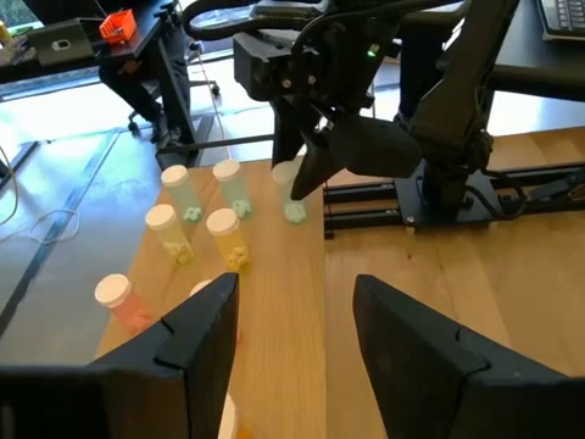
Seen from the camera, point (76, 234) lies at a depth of 197.5 cm.
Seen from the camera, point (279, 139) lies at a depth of 37.7 cm.
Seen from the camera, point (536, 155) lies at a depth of 64.1 cm.
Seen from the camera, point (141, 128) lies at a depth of 272.4 cm.
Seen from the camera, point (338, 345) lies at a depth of 46.5 cm.
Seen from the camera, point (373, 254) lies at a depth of 55.6 cm.
